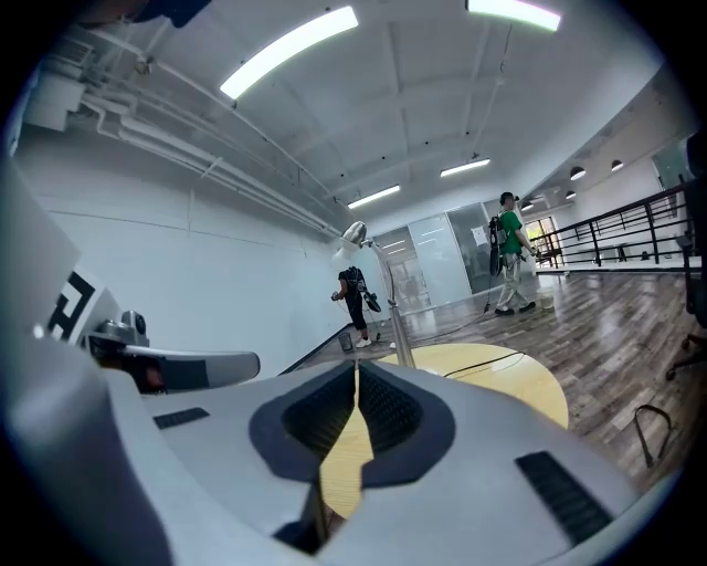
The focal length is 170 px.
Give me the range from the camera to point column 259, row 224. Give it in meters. It's roughly 2.84 meters from the lens.
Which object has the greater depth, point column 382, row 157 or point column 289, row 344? Point column 382, row 157 lies farther out.
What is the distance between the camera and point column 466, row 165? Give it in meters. 2.80 meters from the camera.
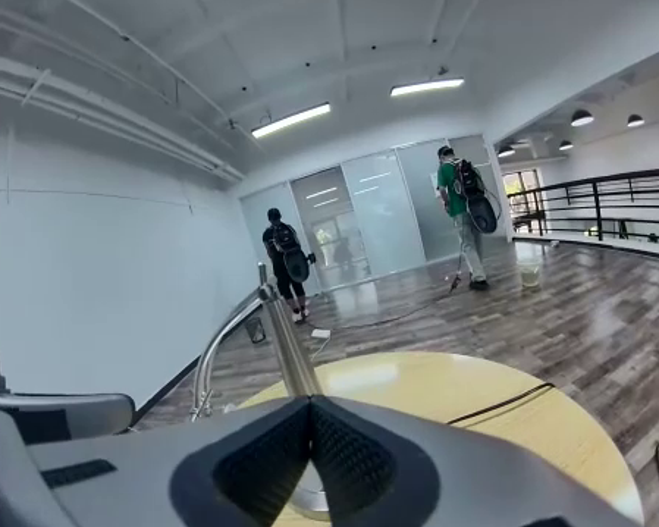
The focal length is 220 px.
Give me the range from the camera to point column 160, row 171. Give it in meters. It's roughly 2.73 meters from the lens.
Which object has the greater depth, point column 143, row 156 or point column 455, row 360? Point column 143, row 156 lies farther out.
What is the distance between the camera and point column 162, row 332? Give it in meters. 2.02 meters from the camera.
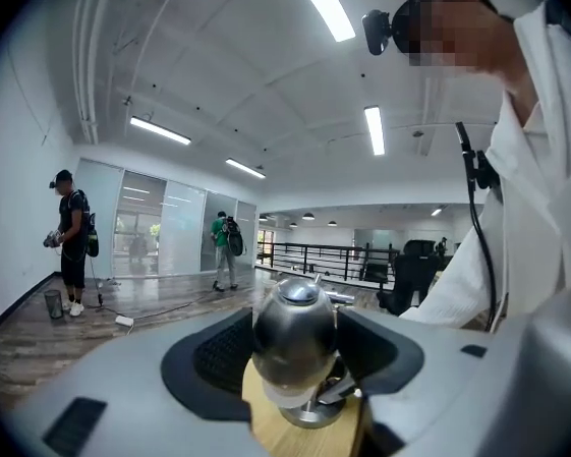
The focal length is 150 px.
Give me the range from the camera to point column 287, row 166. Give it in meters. It's roughly 5.29 meters from the lens.
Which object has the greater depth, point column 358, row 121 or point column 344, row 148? Point column 344, row 148 lies farther out.
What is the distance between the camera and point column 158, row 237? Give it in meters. 3.26 meters from the camera.
